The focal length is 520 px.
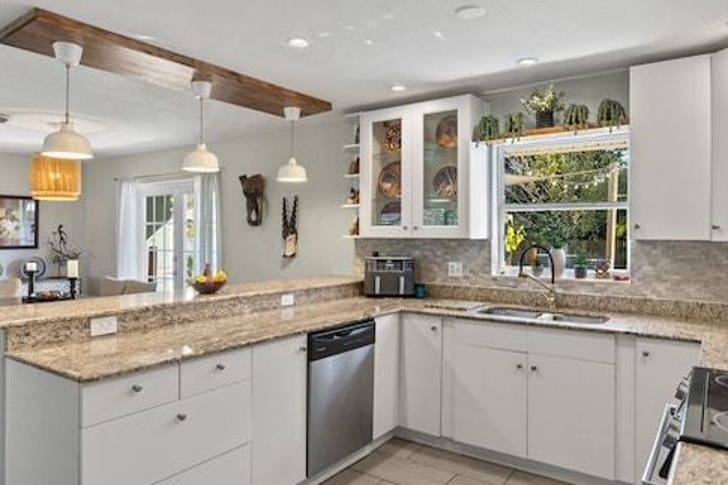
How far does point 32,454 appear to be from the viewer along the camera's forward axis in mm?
2025

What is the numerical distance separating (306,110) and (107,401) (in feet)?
8.45

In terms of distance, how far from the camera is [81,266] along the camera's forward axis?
7.26 metres

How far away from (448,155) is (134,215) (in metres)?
4.59

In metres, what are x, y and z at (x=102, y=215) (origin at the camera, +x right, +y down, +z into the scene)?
(-3.50, -0.36, 7.00)

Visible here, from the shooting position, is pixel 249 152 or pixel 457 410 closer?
pixel 457 410

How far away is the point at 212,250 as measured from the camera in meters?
5.63

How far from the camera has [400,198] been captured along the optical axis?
389cm

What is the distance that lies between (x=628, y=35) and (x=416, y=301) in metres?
2.12

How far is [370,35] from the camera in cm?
262

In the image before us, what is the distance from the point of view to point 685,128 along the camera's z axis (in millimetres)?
2799

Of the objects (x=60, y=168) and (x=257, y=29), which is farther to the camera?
(x=60, y=168)

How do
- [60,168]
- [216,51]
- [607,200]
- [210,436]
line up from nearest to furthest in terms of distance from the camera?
1. [210,436]
2. [216,51]
3. [607,200]
4. [60,168]

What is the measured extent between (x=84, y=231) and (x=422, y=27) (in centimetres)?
640

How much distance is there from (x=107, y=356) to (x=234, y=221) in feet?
11.1

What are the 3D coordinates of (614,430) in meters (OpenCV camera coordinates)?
(1.31, 0.98, 2.78)

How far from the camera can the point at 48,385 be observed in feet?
6.42

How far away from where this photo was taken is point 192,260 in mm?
5988

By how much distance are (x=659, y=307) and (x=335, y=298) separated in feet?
6.99

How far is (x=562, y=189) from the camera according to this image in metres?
3.63

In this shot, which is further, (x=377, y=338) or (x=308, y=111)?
(x=308, y=111)

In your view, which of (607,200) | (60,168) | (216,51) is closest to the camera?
(216,51)

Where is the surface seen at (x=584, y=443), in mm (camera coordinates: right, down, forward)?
(1185, 1079, 2851)
